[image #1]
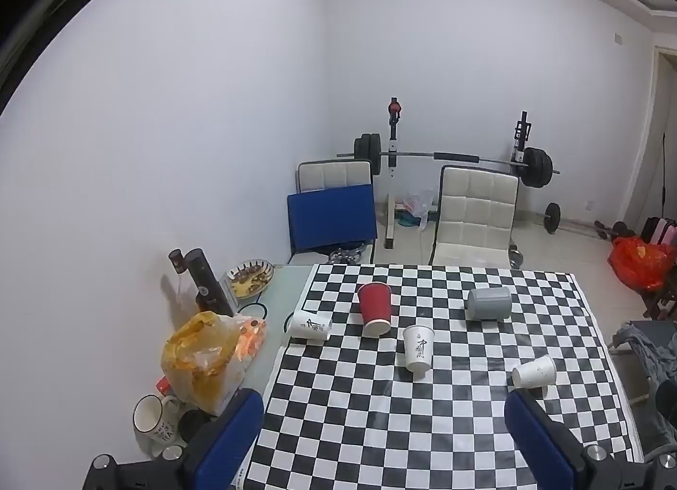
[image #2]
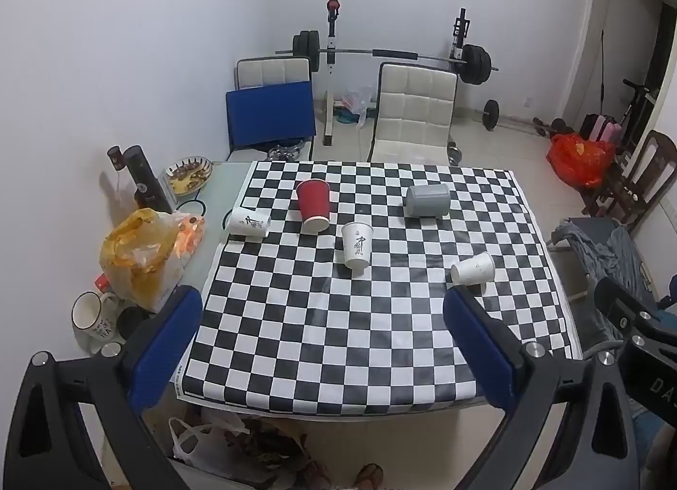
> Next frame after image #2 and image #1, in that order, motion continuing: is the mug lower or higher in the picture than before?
Lower.
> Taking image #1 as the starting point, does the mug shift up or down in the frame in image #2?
Up.
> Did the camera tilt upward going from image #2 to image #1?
Yes.
